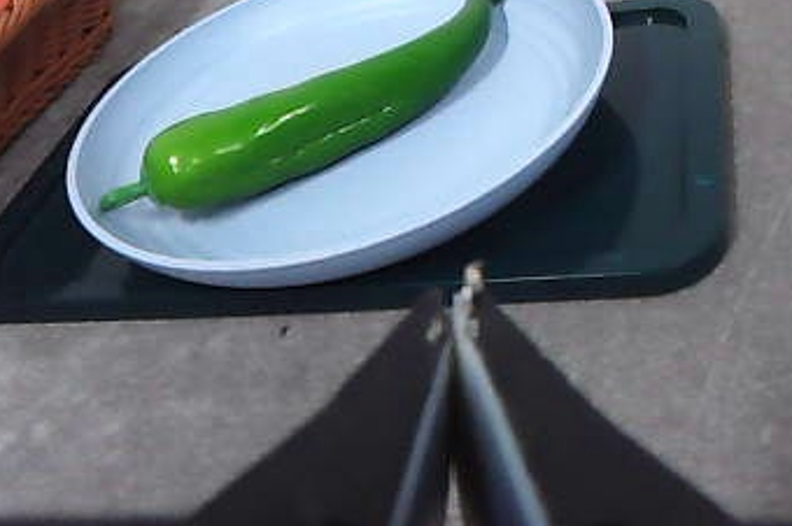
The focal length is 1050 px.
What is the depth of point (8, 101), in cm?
44.3
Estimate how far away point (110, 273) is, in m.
0.355
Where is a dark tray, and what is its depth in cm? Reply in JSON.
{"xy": [625, 217], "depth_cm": 31.6}
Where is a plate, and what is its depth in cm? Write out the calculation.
Position in the image: (413, 189)
Edge pixels: (72, 211), (612, 31)
Span in pixels = sqrt((612 - 72)^2 + (211 - 31)^2) = 569 px
Real span: about 18.9 cm
Depth = focal length * real span / span in pixels = 1050 * 18.9 / 569 = 34.9 cm
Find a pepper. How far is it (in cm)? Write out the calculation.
Position in the image: (227, 154)
Edge pixels: (106, 211), (487, 36)
Span in pixels = sqrt((487 - 106)^2 + (211 - 36)^2) = 419 px
Real span: about 15.1 cm
Depth = focal length * real span / span in pixels = 1050 * 15.1 / 419 = 37.8 cm
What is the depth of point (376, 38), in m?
0.436
